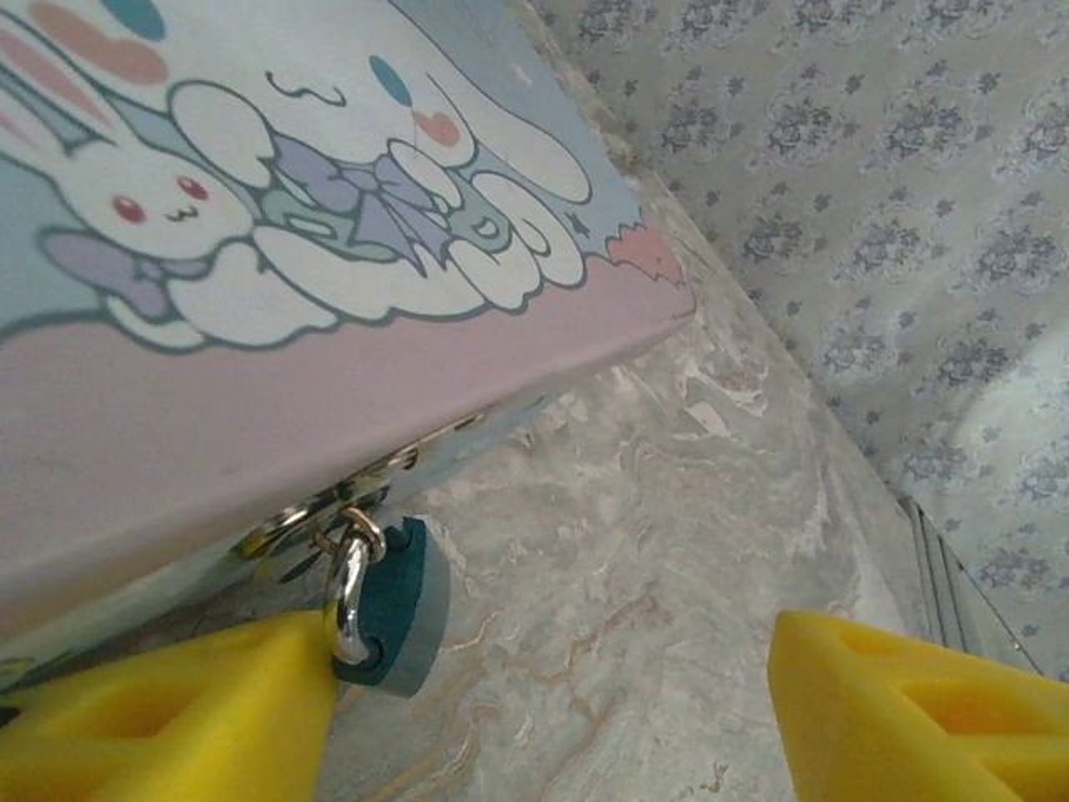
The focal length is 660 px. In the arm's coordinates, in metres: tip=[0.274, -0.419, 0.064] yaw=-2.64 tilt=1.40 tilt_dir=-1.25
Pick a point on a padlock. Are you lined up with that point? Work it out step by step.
Padlock: pixel (398, 607)
Going straight down, the gripper lands at: (345, 739)
Gap right in the image ≈ -0.020 m (measured in the arm's xy plane; from this camera angle, the point appears right of the landing spot)
Gap up in the image ≈ -0.001 m
Image right, in the arm's axes = (cos(yaw), sin(yaw)) = (cos(-2.64), sin(-2.64)) = (-0.877, -0.481)
Image up, in the arm's axes = (-sin(yaw), cos(yaw)) = (0.481, -0.877)
Move = gap right × image right + gap up × image up = -0.020 × (-0.877, -0.481) + (-0.001) × (0.481, -0.877) = (0.017, 0.010) m
Target = tip + move = (0.274, -0.419) + (0.017, 0.010) = (0.291, -0.409) m
Distance to move = √(0.017² + 0.010²) = 0.01972 m
Lined up (within 0.02 m)? 0.01972 < 0.02, so yes
